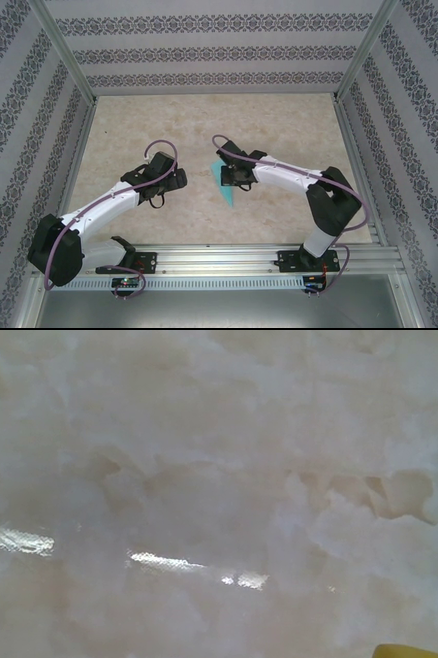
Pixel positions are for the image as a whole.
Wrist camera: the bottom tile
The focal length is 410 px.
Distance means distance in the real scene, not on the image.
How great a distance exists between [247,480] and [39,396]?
99 mm

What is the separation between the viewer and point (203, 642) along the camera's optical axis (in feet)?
0.586

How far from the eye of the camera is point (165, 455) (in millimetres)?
182

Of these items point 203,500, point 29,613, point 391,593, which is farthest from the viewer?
point 391,593

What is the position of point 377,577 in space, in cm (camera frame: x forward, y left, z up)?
(20.8, -7.8, -4.2)

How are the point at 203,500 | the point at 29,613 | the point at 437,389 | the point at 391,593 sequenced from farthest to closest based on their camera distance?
the point at 437,389, the point at 391,593, the point at 203,500, the point at 29,613

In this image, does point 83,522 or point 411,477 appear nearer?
point 83,522

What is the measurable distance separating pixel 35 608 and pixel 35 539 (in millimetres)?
29

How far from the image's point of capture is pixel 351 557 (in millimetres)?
205

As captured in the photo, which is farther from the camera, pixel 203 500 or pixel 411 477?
pixel 411 477

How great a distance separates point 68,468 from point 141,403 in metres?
0.043

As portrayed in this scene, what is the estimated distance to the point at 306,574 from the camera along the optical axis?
19.7 cm

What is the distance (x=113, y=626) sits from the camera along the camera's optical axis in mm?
167

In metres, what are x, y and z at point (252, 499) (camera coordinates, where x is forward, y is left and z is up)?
(0.192, -0.015, -0.002)

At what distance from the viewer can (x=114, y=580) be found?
0.556 ft

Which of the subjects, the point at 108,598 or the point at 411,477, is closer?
the point at 108,598

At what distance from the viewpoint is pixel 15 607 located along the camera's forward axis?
157 millimetres

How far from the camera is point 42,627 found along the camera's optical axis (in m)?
0.159

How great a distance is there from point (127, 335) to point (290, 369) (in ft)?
0.262

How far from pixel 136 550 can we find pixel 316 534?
0.087m

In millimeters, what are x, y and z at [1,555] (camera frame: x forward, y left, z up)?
(157, 89, -25)

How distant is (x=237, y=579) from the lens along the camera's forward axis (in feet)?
0.611

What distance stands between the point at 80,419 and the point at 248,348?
8.7 centimetres
